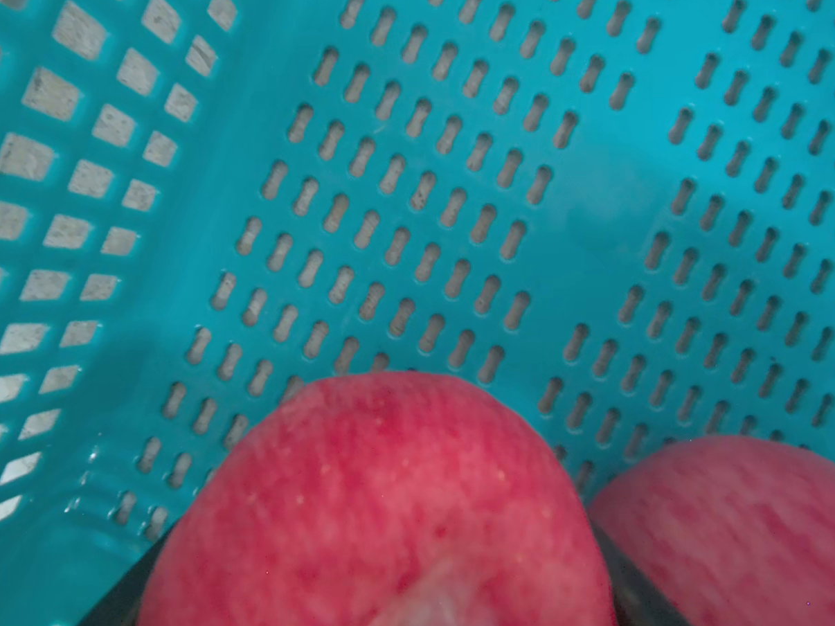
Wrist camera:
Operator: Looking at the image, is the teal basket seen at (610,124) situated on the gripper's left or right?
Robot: right
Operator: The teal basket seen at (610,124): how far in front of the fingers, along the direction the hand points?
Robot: ~6.7 cm
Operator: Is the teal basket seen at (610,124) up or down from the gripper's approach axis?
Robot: up
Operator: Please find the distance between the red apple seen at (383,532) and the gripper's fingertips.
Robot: ~3.8 cm
